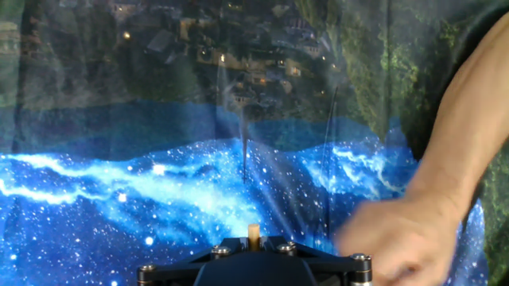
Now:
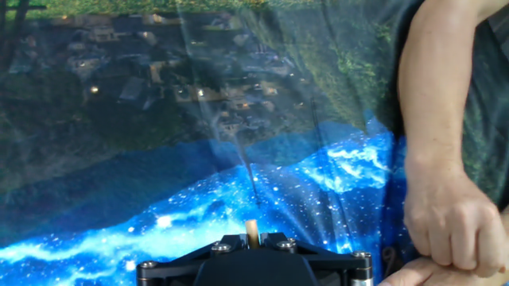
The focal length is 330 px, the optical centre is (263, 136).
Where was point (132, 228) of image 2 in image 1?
[131, 167]
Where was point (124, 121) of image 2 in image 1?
[146, 71]
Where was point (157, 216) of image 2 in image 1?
[154, 163]
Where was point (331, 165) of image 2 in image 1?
[331, 163]
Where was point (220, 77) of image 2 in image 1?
[246, 46]
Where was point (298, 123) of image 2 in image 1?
[311, 111]
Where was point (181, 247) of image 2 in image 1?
[168, 195]
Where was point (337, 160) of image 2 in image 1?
[340, 159]
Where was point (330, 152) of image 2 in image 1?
[335, 149]
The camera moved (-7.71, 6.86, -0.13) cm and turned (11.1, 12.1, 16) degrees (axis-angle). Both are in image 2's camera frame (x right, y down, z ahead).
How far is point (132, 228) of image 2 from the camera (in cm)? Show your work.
Match in image 1: (131, 167)
Lens distortion: small
Corrected for the turn = (131, 167) rotated by (-11.1, -12.1, -16) degrees = (59, 294)
Parallax in x = 59 - 132 = -73 px
Pixels from centre = 59 - 263 = -204 px
Depth = (focal length · move right - pixels from centre · move ahead) / parallax = (330 · (-7.71) - (-204) · (-0.13)) / (-73) = (-2544.3 - 26.52) / (-73) = -2570.82 / (-73) = 35.2 cm
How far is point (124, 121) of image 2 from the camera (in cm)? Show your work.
Match in image 1: (146, 71)
Lens distortion: small
Corrected for the turn = (146, 71) rotated by (-11.1, -12.1, -16) degrees = (56, 180)
Parallax in x = 56 - 124 = -68 px
Pixels from centre = 56 - 263 = -207 px
Depth = (focal length · move right - pixels from centre · move ahead) / parallax = (330 · (-7.71) - (-207) · (-0.13)) / (-68) = (-2544.3 - 26.91) / (-68) = -2571.21 / (-68) = 37.8 cm
